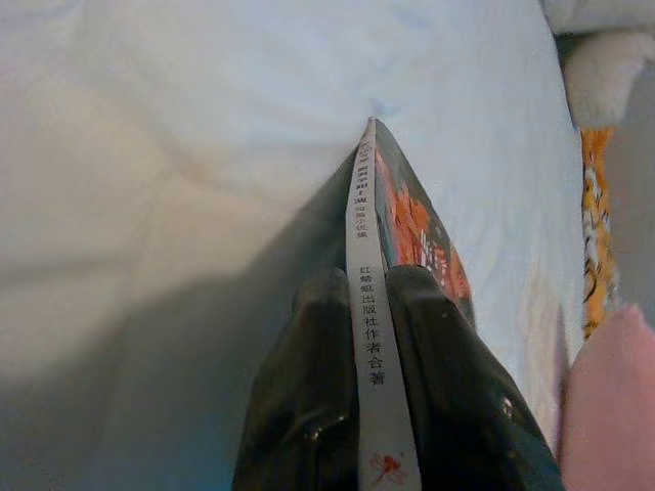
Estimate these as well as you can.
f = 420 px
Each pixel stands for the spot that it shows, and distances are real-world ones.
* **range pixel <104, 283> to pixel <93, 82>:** 4.0 cm
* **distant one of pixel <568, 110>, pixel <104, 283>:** pixel <568, 110>
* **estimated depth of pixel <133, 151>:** 8.8 cm
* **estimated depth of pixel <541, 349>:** 40.3 cm
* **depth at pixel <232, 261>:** 10.9 cm
